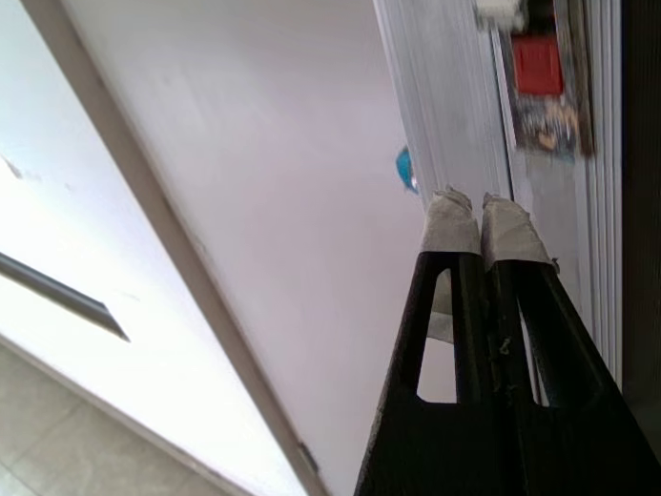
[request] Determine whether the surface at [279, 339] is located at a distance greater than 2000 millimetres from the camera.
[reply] No
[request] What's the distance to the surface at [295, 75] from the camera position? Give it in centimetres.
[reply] The depth is 60.6 centimetres.
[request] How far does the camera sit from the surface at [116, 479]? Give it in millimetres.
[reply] I'd estimate 1997 millimetres.
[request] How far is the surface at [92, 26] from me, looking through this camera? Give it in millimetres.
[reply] I'd say 806 millimetres.
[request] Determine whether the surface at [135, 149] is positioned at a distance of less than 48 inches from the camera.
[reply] Yes
